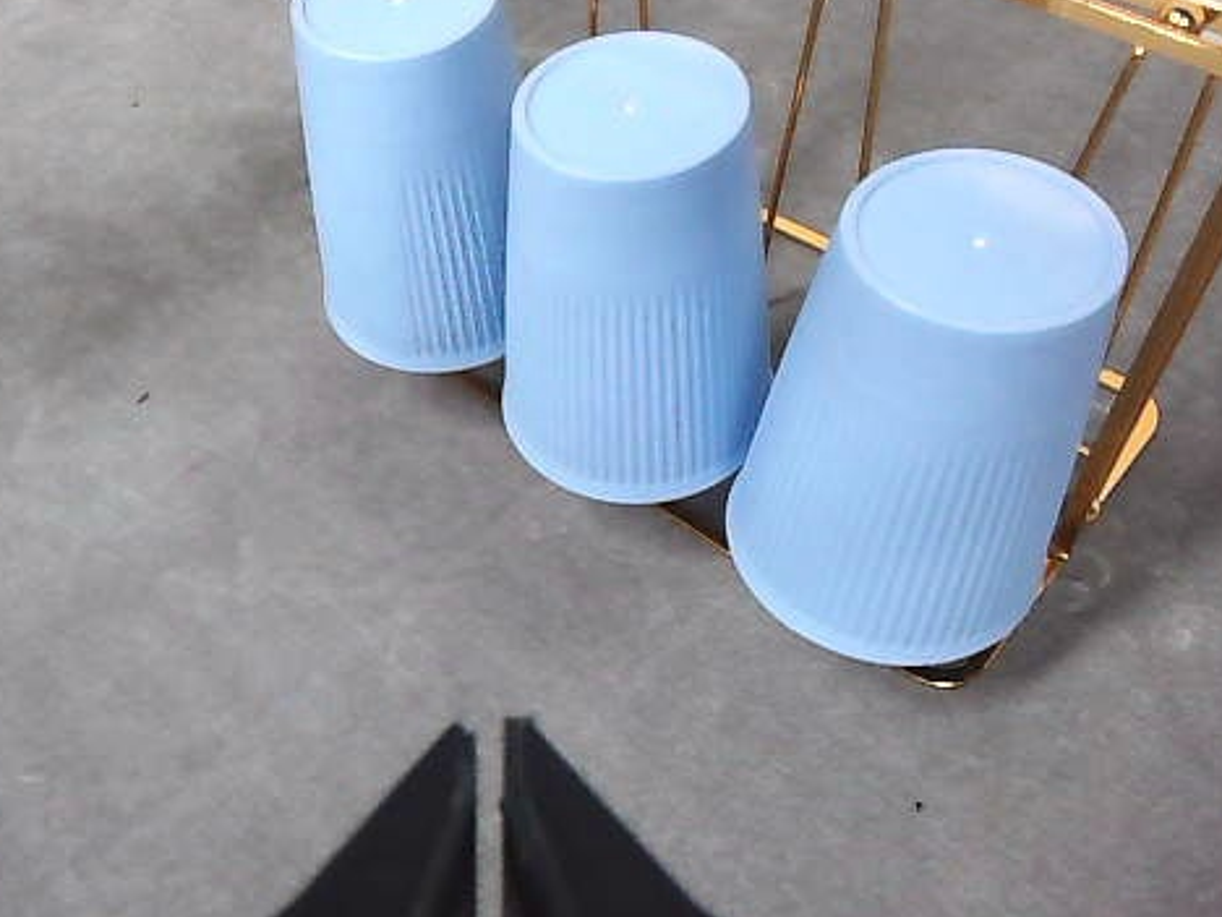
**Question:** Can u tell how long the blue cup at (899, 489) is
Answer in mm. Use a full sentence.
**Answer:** Based on the photo, the length of the blue cup at (899, 489) is estimated at 127 mm.

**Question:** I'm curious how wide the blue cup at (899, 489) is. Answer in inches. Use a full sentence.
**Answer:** The real width of the blue cup at (899, 489) is roughly 2.6 in.

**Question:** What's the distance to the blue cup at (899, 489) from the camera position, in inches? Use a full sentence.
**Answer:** The blue cup at (899, 489) has a depth from the camera of 10.3 in.

